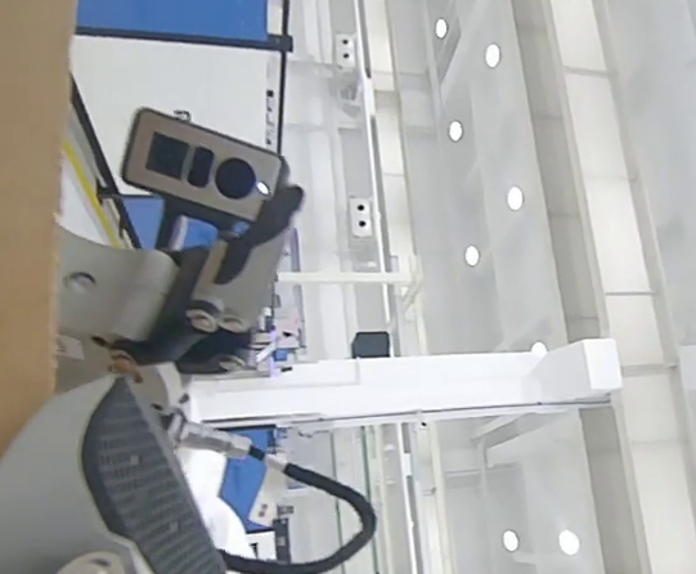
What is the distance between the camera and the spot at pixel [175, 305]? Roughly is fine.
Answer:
Roughly 21 cm.
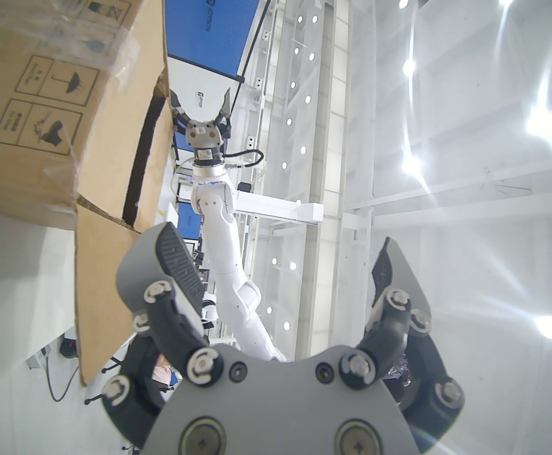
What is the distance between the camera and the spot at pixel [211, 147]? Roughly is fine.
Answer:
Roughly 44 cm.
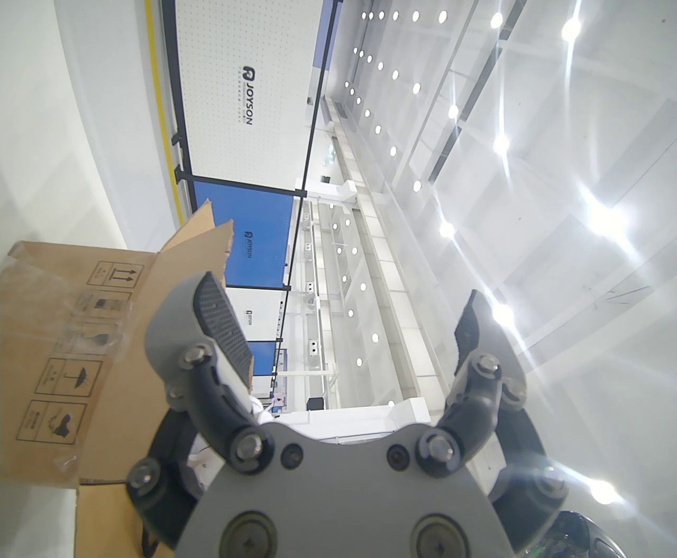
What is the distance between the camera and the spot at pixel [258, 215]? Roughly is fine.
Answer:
Roughly 262 cm.
